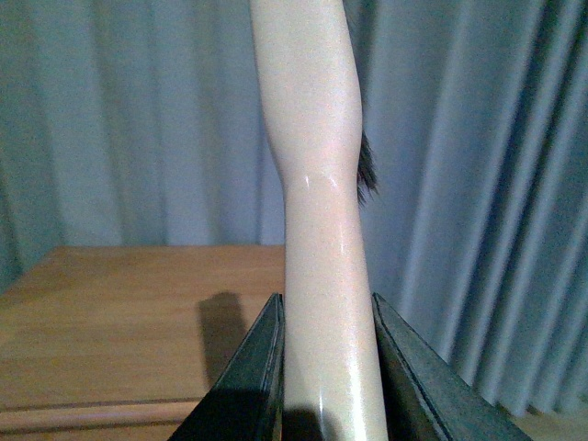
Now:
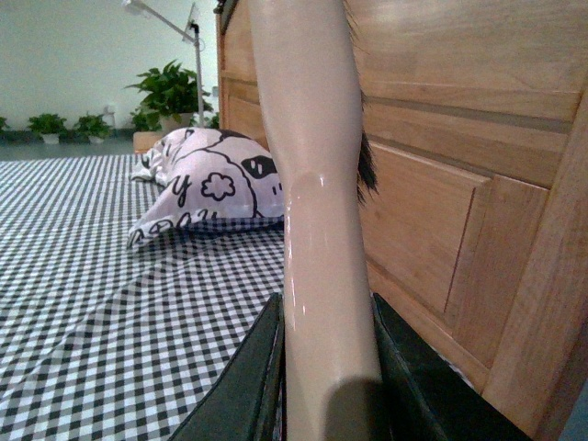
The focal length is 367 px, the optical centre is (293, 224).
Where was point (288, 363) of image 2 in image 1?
moved
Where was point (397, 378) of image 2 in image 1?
on the gripper
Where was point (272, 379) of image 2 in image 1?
on the gripper
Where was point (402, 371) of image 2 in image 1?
on the gripper
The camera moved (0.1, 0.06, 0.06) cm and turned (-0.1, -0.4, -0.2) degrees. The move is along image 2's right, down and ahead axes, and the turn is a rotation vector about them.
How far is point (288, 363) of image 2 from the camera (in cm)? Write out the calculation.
Match in image 1: it moved, so can't triangulate
Depth ≈ 8.4 cm
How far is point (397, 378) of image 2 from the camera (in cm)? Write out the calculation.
Match in image 1: it moves with the camera, so can't triangulate
Depth ≈ 7.5 cm
